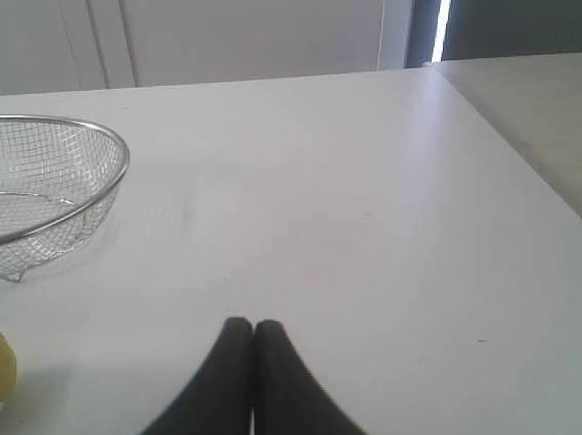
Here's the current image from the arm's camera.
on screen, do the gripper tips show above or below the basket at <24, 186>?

The gripper tips appear below the basket at <24, 186> in the picture.

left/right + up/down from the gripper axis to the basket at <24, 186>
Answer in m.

It's 0.215 meters to the left and 0.062 meters down in the gripper's frame.

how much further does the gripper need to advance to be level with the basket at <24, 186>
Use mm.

Roughly 367 millimeters.

